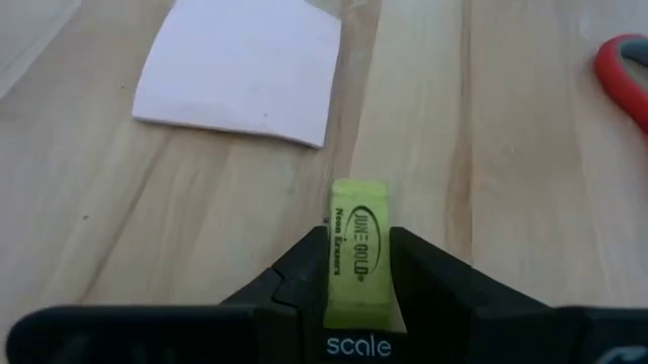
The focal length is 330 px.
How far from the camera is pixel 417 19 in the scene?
0.164m

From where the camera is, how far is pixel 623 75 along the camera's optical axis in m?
0.146

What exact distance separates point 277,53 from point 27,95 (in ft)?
0.332

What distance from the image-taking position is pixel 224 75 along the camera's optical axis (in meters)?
0.131

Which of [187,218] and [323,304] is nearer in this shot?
[323,304]

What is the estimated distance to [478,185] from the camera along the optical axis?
12.5 cm

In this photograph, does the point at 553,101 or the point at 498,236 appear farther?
the point at 553,101

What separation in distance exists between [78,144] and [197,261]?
6.7 cm

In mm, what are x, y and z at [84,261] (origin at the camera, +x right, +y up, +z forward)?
(-77, -25, 103)

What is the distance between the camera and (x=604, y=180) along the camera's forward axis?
13.0 cm

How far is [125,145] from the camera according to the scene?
12.3cm

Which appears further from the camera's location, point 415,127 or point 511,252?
point 415,127

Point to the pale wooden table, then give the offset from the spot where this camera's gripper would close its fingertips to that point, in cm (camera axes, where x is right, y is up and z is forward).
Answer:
(153, 233), offset (-6.8, 0.2, 0.0)

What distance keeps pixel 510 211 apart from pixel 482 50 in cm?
8.4

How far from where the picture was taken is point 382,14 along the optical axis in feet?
0.540

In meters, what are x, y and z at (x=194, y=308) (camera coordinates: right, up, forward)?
(-0.014, -0.014, 0.035)

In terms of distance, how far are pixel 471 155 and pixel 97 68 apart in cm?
16.0

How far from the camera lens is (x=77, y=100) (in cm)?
13.0
